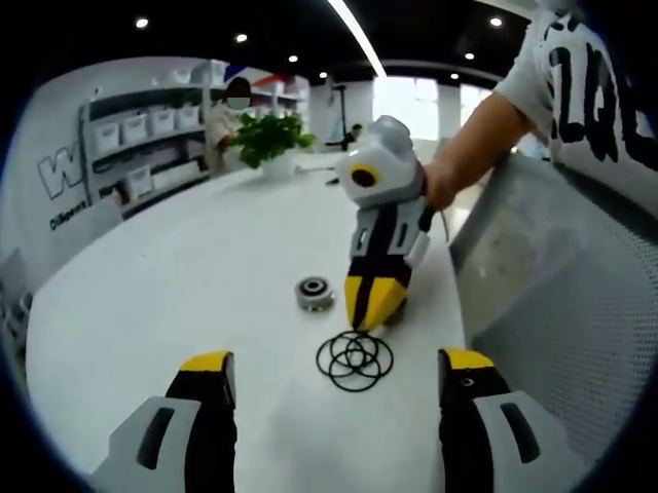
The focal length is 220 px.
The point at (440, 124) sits 3.87 metres from the camera.
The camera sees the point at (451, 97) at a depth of 3.44 metres.
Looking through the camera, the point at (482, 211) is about 0.29 metres away.
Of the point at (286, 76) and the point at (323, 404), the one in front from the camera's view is the point at (323, 404).
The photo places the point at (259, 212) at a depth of 0.52 metres.
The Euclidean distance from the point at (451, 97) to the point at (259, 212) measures 5.30 metres.
